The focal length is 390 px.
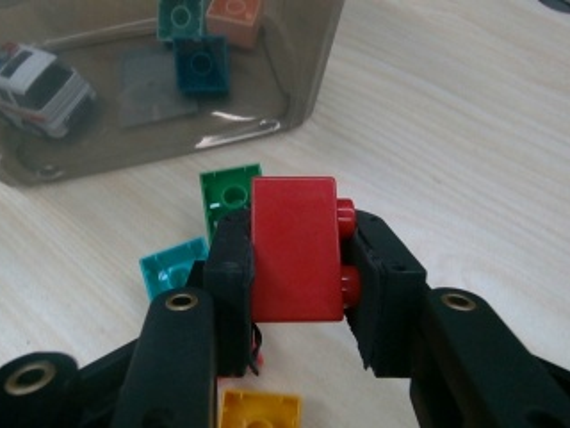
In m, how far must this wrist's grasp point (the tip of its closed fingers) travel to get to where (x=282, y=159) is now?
0.126

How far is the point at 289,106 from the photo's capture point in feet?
0.736

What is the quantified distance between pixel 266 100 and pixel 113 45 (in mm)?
121

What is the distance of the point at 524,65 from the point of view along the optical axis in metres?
0.275

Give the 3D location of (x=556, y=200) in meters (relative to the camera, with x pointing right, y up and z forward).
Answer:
(0.153, 0.008, 0.226)

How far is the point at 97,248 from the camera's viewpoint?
0.203 m

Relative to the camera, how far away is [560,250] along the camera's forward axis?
8.34 inches

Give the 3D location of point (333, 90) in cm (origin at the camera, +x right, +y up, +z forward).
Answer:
(3.2, 8.2, 25.9)

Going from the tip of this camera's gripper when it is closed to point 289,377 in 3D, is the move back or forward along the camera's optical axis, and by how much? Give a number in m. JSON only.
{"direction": "forward", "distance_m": 0.066}

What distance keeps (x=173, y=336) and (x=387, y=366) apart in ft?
0.141

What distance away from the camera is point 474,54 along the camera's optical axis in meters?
0.279

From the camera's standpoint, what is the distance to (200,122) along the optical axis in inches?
9.47

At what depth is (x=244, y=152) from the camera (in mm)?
234

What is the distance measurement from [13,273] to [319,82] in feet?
0.636

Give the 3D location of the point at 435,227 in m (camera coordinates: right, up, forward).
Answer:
(0.082, -0.007, 0.216)

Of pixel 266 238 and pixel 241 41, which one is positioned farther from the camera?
pixel 241 41

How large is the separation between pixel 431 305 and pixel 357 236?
0.087 feet

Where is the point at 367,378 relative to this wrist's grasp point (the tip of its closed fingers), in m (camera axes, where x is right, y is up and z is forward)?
(0.035, -0.069, 0.067)

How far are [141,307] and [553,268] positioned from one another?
21.2 centimetres

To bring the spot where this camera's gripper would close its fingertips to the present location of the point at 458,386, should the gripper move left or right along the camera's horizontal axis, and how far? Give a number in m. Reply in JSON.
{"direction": "right", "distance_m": 0.022}

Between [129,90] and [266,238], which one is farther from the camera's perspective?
[129,90]

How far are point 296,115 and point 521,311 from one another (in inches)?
6.16

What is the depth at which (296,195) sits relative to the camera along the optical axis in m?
0.093

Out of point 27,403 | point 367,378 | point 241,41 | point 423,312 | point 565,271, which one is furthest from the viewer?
point 241,41

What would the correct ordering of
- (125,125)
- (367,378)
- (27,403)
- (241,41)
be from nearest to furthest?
(27,403) < (367,378) < (125,125) < (241,41)

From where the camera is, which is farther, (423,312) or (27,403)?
(423,312)

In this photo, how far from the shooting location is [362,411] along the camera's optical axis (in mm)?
173
